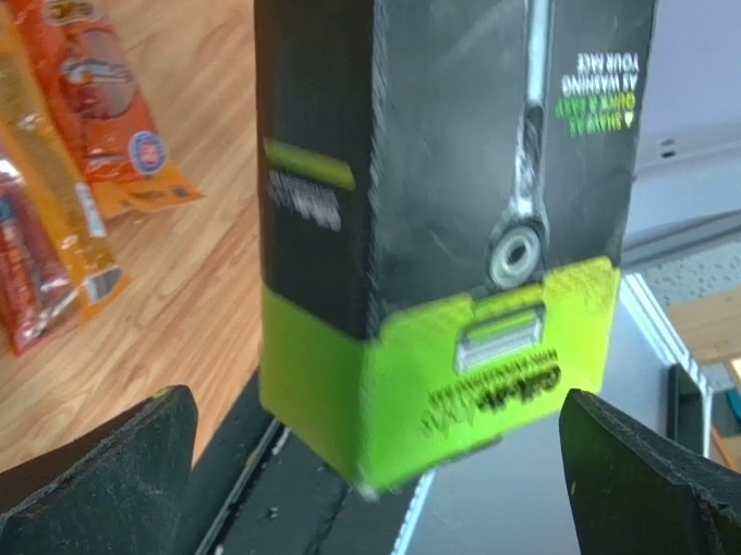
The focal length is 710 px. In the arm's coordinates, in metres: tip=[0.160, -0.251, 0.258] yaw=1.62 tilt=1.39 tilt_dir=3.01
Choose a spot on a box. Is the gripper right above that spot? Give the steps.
Box: pixel (454, 31)
Where the gripper would land: (8, 519)
Error right in the image ≈ -0.009 m (as if seen from straight overhead; perspective puts the point's pixel right of the landing spot)
Error up in the image ≈ 0.077 m
Image right, in the arm's axes = (cos(yaw), sin(yaw)) = (cos(1.62), sin(1.62)) = (-0.049, 0.999)
Image up, in the arm's axes = (-sin(yaw), cos(yaw)) = (-0.999, -0.049)
Move = error right × image right + error up × image up = -0.009 × (-0.049, 0.999) + 0.077 × (-0.999, -0.049) = (-0.076, -0.013) m
New position = tip + move = (0.160, -0.251) + (-0.076, -0.013) = (0.084, -0.264) m
Distance to move = √((-0.076)² + (-0.013)²) = 0.077 m
Lined up (within 0.02 m)? 0.077 ≥ 0.02, so no
